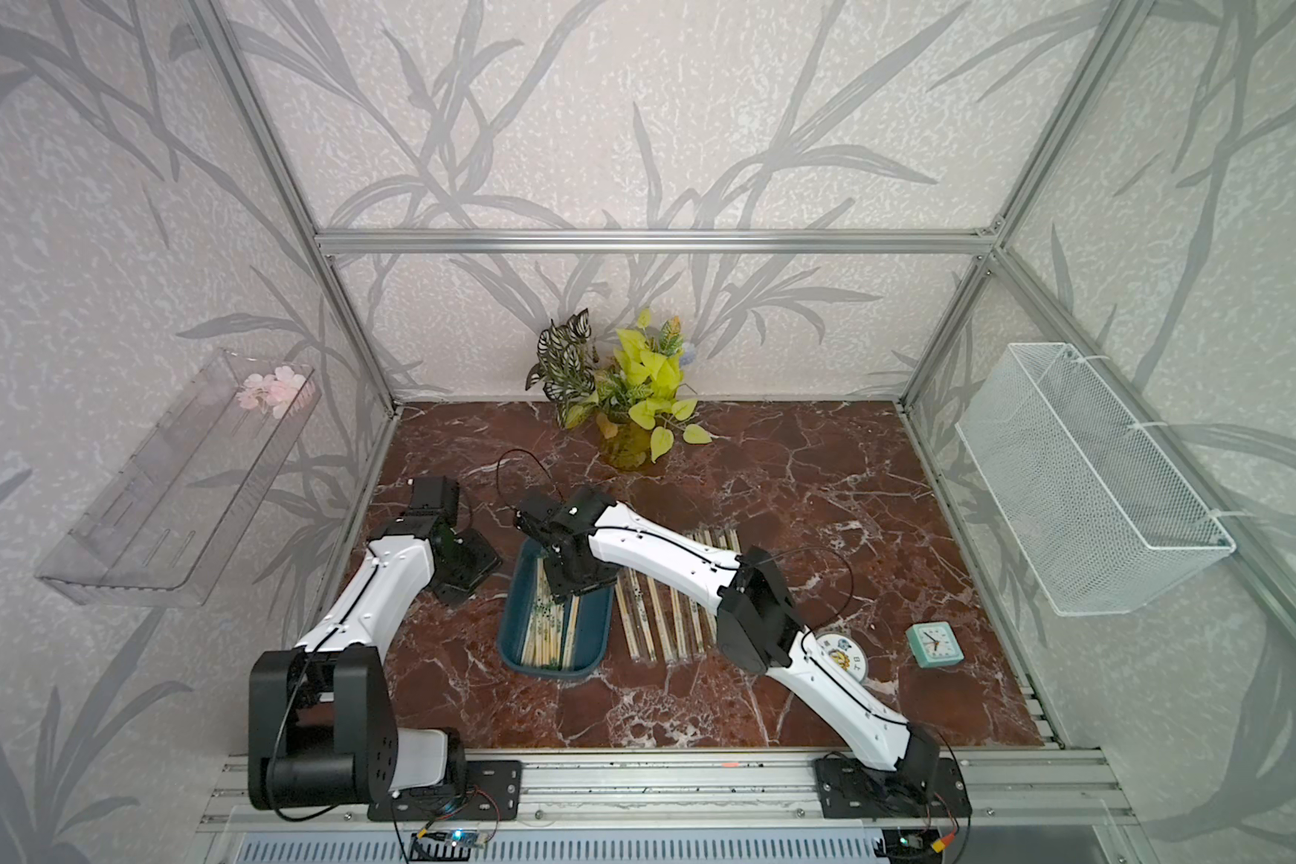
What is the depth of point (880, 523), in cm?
103.2
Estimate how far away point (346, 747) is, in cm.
42.1
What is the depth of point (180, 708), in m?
0.701
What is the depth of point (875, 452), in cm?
114.5
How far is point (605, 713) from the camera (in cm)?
81.7
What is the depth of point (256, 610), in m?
0.846
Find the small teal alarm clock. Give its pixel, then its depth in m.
(934, 644), 0.862 m
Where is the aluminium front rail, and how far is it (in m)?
(763, 792), 0.762 m
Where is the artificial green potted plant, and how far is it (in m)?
(632, 397), 0.929 m
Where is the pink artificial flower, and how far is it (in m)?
(285, 393), 0.770 m
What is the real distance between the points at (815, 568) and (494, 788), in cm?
61.6
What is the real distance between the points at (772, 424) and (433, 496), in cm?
75.6
